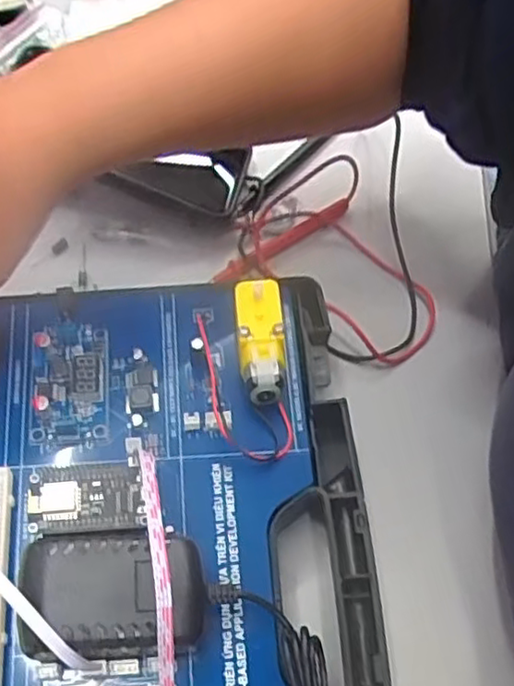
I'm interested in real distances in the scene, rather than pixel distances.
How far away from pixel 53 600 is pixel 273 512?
114mm

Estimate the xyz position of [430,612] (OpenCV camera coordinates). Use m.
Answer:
(0.092, 0.141, 0.318)

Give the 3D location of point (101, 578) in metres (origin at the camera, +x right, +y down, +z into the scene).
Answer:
(-0.063, 0.096, 0.242)

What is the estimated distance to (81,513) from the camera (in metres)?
0.281

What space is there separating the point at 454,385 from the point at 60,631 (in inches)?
10.32

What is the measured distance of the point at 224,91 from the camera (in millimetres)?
327

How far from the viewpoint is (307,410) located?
33.4cm

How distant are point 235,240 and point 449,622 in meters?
0.265

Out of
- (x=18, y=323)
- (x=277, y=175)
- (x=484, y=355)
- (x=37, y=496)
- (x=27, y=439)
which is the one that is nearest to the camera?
(x=37, y=496)

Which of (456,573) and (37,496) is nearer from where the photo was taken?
(37,496)

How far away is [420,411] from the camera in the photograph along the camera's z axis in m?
0.379

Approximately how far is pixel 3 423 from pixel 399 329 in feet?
0.760

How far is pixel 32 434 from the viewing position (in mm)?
318

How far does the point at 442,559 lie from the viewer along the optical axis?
33.3 cm

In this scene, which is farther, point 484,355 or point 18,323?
point 484,355

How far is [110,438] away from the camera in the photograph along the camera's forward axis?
0.319m

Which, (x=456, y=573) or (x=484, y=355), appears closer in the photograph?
(x=456, y=573)

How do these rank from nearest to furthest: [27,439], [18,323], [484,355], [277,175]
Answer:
1. [27,439]
2. [18,323]
3. [484,355]
4. [277,175]

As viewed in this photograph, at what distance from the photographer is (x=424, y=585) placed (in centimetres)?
32.7

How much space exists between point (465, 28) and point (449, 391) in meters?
0.168

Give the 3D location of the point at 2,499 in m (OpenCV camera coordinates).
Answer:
(-0.122, 0.075, 0.290)

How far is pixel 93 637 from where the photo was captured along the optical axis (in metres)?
0.230

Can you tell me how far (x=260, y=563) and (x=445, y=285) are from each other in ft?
0.742
